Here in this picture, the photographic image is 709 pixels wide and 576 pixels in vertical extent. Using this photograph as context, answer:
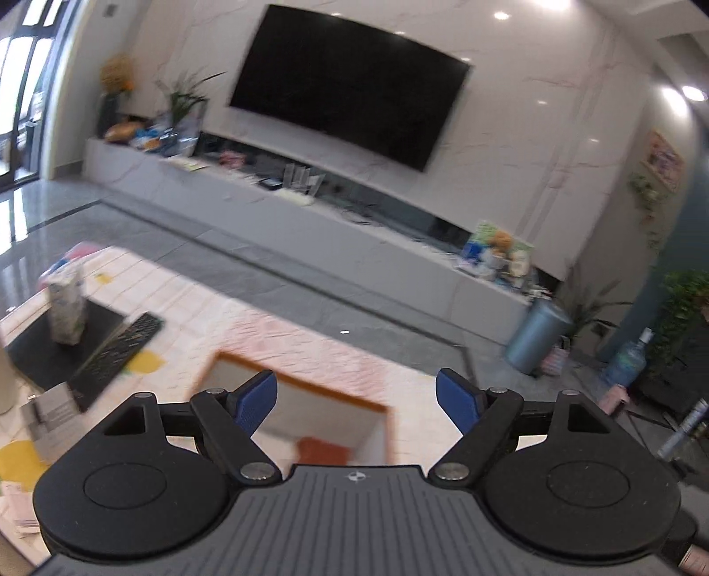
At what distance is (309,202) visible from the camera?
1624 millimetres

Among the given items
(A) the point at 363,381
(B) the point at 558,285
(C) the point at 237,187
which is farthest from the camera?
(B) the point at 558,285

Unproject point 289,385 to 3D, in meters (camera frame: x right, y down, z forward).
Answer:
(-0.073, 0.098, 0.346)

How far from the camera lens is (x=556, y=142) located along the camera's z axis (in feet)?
4.757

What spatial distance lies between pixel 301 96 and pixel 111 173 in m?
1.279

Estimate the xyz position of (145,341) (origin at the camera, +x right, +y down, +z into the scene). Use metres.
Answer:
(-0.308, 0.069, 0.410)

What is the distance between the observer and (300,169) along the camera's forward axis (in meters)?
1.657

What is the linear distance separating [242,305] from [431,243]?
1.398 m

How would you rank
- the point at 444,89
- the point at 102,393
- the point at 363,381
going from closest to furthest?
the point at 102,393 → the point at 363,381 → the point at 444,89

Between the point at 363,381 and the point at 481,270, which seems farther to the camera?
the point at 481,270

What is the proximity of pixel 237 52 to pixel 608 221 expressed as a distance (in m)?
2.426

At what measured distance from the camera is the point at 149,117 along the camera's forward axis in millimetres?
1575

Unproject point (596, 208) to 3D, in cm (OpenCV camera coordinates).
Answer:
(145.7, -52.6, 157.0)

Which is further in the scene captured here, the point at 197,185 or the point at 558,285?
the point at 558,285

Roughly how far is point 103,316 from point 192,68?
1811 millimetres

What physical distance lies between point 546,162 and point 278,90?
1.481 metres

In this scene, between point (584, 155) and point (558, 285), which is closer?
point (584, 155)

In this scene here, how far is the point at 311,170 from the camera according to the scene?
5.543ft

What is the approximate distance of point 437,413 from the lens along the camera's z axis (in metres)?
0.542

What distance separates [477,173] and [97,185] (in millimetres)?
2332

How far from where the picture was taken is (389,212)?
69.53 inches

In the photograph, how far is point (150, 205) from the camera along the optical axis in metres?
1.597

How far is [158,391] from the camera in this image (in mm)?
365
